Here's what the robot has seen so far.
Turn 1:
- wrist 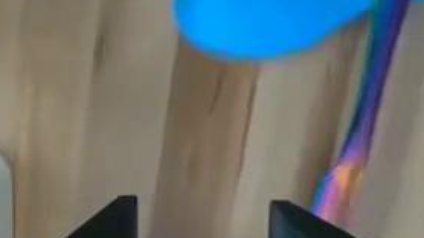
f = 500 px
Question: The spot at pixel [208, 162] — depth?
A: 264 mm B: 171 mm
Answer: A: 264 mm

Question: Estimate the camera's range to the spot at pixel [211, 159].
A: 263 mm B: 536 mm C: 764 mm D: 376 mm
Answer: A: 263 mm

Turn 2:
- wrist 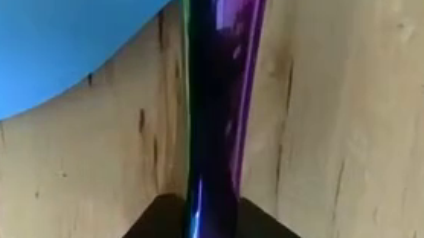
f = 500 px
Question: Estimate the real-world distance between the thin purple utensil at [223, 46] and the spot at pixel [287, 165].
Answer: 27 mm.

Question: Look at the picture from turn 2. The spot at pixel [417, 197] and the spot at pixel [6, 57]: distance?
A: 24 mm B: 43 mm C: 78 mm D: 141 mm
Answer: C: 78 mm

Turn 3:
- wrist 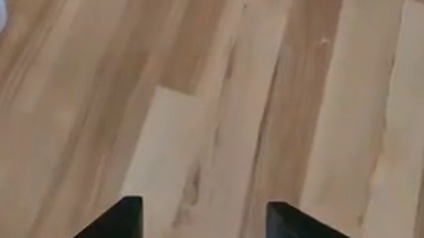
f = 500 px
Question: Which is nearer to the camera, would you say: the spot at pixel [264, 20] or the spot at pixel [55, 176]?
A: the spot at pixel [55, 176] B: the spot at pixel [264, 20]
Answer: A: the spot at pixel [55, 176]

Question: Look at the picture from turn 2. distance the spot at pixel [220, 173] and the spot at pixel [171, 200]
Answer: 13 mm.

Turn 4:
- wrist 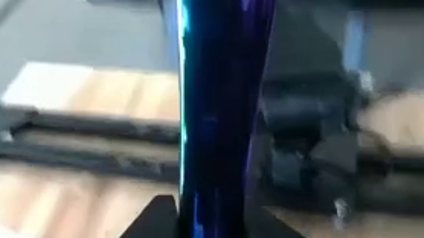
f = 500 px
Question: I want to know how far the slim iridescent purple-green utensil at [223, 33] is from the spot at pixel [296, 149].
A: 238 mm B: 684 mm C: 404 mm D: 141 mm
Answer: C: 404 mm

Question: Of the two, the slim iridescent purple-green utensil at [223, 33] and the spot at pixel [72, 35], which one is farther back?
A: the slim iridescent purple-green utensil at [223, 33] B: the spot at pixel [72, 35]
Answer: B: the spot at pixel [72, 35]

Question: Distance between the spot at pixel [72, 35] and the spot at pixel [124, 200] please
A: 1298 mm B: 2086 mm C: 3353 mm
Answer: B: 2086 mm

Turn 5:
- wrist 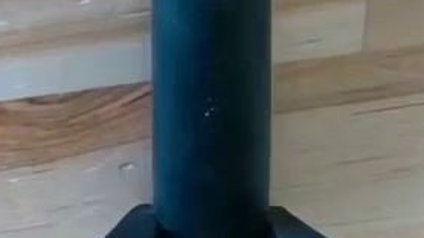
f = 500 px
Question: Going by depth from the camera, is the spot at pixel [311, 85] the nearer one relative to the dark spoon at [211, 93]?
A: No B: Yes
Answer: A: No

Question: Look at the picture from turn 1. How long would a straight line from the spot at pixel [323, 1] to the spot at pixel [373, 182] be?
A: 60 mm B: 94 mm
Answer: B: 94 mm

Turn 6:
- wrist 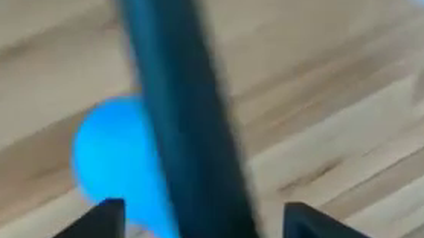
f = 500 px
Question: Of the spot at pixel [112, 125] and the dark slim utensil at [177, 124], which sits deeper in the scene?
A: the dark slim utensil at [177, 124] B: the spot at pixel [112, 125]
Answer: B: the spot at pixel [112, 125]

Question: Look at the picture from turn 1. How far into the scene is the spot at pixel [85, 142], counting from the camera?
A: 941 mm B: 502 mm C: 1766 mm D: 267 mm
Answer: D: 267 mm

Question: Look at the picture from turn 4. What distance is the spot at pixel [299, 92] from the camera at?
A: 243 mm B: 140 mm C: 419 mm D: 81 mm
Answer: C: 419 mm

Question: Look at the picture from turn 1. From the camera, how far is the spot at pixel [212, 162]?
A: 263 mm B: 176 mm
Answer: A: 263 mm

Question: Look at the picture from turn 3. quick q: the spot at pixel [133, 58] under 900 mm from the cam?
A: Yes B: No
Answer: A: Yes

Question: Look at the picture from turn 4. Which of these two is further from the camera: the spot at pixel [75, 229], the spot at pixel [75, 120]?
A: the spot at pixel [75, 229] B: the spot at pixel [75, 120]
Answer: B: the spot at pixel [75, 120]

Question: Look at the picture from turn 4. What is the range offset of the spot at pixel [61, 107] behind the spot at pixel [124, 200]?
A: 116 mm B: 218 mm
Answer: A: 116 mm

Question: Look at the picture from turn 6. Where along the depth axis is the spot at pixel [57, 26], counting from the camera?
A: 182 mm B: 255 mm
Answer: A: 182 mm

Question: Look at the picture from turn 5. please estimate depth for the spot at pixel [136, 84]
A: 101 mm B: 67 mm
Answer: A: 101 mm

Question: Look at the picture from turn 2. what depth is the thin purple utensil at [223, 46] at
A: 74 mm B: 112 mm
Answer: A: 74 mm

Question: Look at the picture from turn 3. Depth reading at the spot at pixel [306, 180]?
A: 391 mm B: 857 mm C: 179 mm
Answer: A: 391 mm

